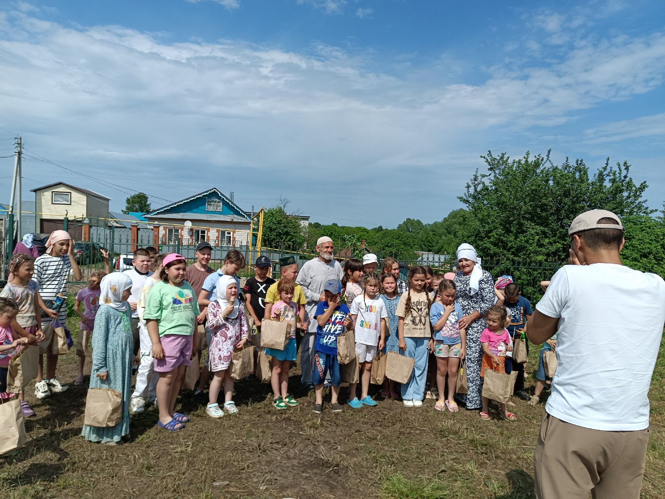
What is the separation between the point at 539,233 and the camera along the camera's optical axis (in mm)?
12664

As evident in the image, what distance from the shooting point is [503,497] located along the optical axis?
3596 mm

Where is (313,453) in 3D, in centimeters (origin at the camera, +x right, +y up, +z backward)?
(-17, -188, -422)

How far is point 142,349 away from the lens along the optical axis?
5.10m

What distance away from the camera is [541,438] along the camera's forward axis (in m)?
2.23

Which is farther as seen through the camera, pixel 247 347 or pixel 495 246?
pixel 495 246

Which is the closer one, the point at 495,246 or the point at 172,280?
the point at 172,280

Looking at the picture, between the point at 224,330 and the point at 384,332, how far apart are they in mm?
1898

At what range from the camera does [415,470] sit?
3986 mm

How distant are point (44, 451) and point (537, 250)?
38.6 feet

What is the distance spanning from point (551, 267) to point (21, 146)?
25253 mm

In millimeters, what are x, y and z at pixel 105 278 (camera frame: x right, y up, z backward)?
(-2158, -275, -4375)

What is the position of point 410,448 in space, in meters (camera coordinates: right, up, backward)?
(0.75, -1.91, -4.41)

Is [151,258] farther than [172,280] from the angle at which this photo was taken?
Yes

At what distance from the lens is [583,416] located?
2.07 metres

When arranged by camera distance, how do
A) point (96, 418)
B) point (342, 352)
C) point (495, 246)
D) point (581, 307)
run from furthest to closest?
point (495, 246), point (342, 352), point (96, 418), point (581, 307)

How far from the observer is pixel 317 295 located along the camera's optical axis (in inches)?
232

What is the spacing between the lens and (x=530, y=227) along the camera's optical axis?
12797 millimetres

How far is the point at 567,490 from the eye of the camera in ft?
6.86

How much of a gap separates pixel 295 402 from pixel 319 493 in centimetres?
188

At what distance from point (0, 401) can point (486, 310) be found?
16.6ft

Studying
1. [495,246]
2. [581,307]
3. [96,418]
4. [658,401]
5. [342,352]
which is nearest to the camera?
[581,307]

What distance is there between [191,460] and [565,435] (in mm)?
3120
